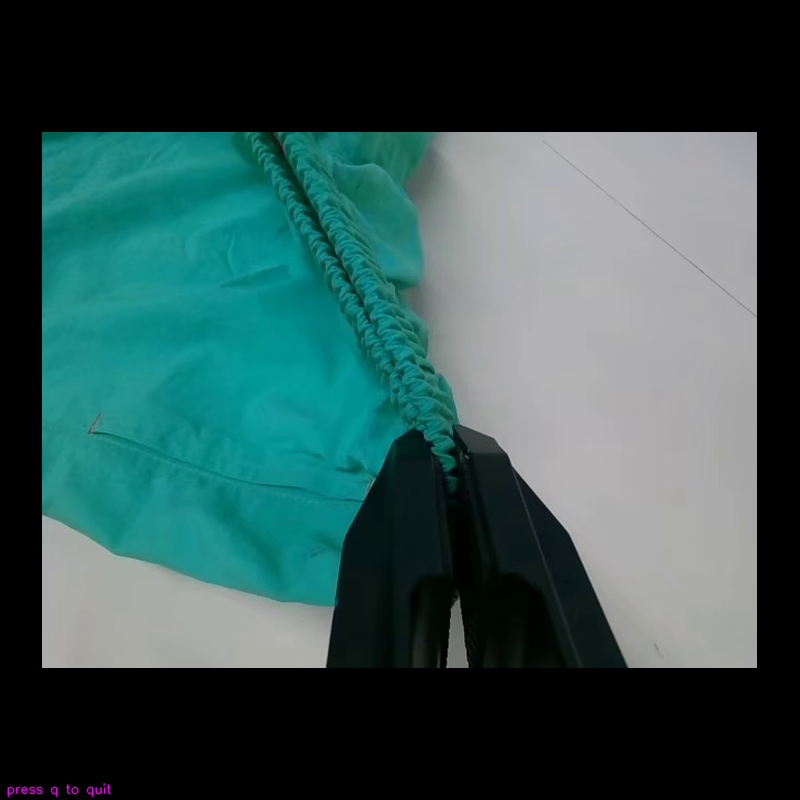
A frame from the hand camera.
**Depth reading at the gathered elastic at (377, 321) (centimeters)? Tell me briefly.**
About 9.1 cm from the camera.

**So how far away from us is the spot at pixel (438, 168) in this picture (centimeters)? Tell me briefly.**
Depth: 25.3 cm.

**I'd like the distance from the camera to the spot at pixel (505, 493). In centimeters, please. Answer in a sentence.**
The spot at pixel (505, 493) sits about 6.8 cm away.

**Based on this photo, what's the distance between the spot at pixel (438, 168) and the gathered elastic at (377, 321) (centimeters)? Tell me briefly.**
About 20.2 cm.

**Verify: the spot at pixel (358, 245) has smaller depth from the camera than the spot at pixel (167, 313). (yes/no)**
yes

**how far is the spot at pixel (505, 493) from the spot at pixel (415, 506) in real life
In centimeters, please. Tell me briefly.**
Just about 1.4 cm.

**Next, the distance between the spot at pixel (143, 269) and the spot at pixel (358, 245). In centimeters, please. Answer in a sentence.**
My estimate is 12.9 cm.

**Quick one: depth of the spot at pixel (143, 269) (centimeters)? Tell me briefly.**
Maybe 18.5 cm.

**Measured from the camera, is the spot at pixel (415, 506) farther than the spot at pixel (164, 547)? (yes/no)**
no

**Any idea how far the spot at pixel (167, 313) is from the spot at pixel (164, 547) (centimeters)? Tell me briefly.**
Just about 8.8 cm.

